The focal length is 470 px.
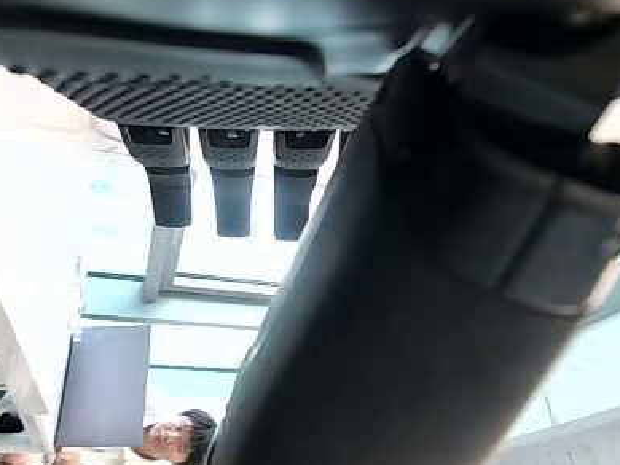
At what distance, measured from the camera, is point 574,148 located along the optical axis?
0.051 m

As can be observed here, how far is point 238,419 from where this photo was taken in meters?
0.072

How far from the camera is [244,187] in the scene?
0.144 metres

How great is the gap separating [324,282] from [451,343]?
1.6 centimetres

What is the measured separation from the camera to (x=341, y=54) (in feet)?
0.183

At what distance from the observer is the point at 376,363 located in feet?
0.186

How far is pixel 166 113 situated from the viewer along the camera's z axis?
0.089 m

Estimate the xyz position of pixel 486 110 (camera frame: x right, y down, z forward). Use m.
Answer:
(0.018, -0.012, 0.051)

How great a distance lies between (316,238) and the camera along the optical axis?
6.1 centimetres

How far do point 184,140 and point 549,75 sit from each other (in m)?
0.100

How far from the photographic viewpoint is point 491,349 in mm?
55

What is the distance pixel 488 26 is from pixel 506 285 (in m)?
0.026

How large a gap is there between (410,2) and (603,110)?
0.85 inches

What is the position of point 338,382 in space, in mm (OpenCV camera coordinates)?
(4, 19, 58)

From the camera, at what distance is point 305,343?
0.060 metres

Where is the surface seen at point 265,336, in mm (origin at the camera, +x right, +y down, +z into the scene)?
(-7, 16, 70)

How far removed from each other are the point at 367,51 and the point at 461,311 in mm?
31
